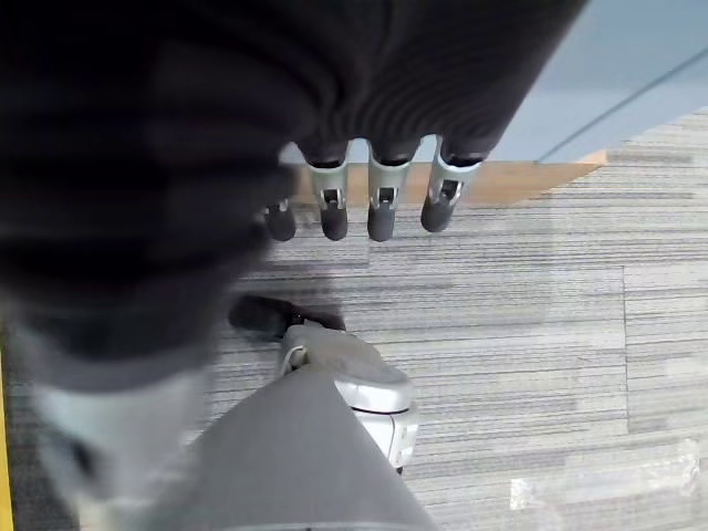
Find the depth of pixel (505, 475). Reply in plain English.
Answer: Pixel (505, 475) lies at roughly 633 mm from the camera.
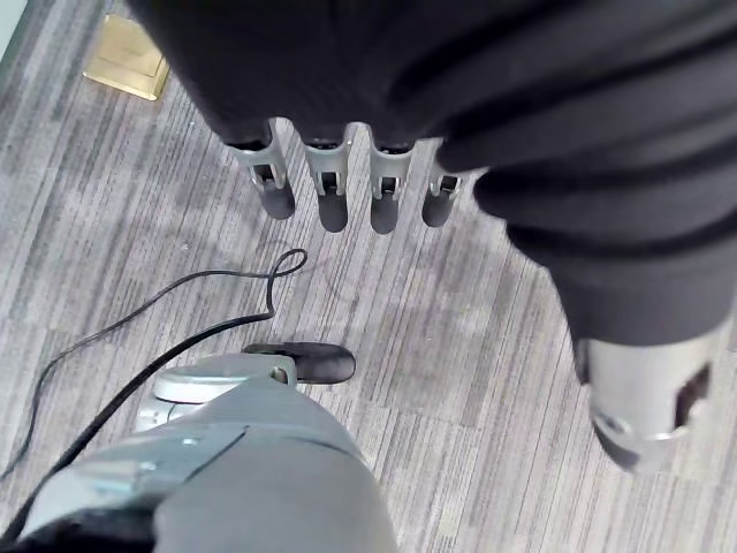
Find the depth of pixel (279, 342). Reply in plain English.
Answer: Pixel (279, 342) lies at roughly 601 mm from the camera.
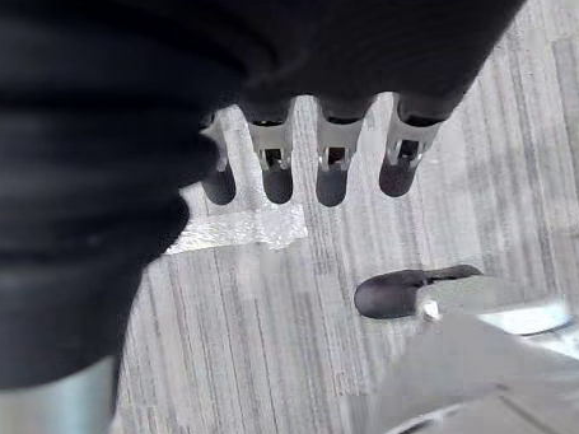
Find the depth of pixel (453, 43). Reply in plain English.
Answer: Pixel (453, 43) lies at roughly 81 mm from the camera.
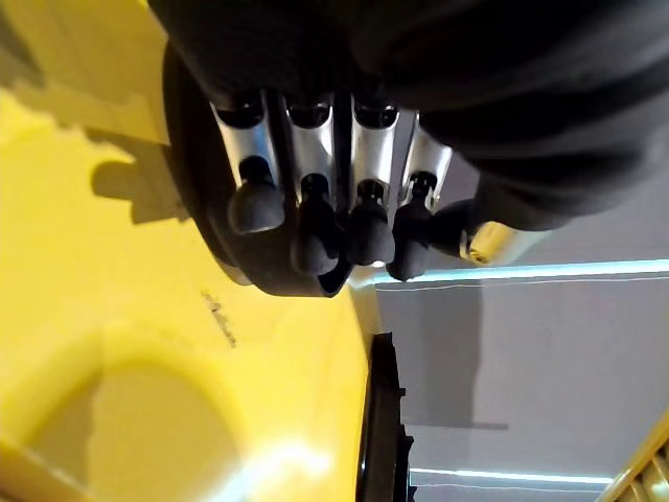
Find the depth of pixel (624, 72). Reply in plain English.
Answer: Pixel (624, 72) lies at roughly 43 mm from the camera.
